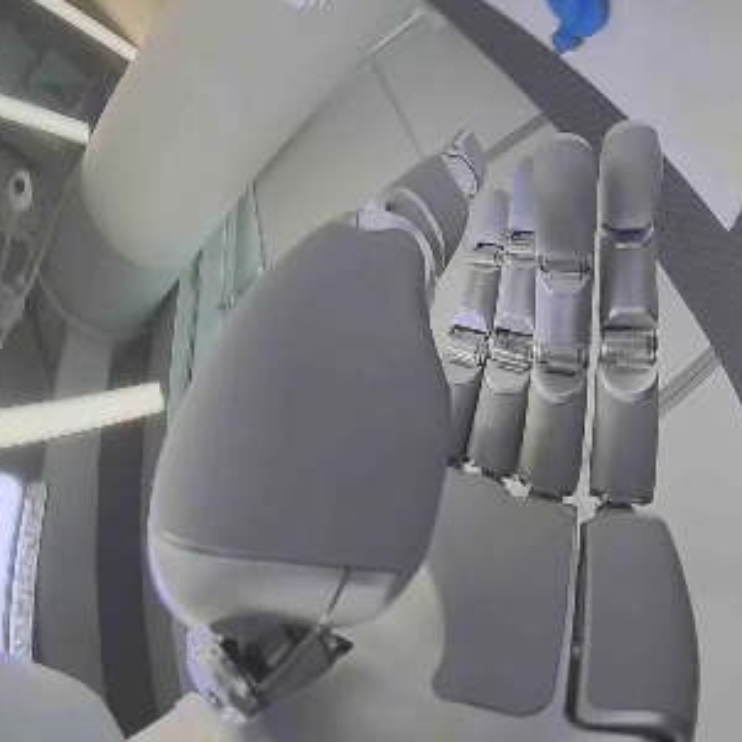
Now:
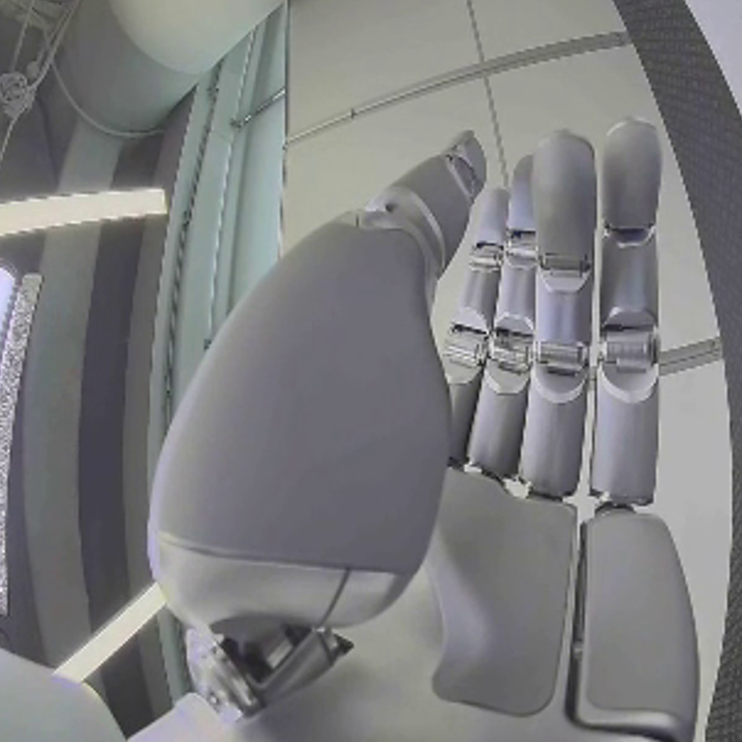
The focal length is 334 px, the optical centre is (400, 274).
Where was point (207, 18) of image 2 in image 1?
[180, 214]
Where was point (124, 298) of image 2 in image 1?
[131, 498]
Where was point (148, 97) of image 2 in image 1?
[133, 297]
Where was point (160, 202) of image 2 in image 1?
[157, 397]
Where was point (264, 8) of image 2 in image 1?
[231, 195]
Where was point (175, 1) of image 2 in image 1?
[148, 202]
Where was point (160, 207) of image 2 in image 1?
[157, 403]
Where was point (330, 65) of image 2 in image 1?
[300, 234]
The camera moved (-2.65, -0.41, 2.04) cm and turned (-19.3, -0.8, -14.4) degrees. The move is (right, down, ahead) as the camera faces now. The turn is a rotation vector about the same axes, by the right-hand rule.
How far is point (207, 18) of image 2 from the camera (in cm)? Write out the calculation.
Same point in image 1: (180, 214)
Lens distortion: too large to triangulate
Depth by eye ≈ 127.4 cm
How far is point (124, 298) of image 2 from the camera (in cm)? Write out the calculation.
Same point in image 1: (131, 498)
Lens distortion: too large to triangulate
Depth by eye ≈ 160.5 cm
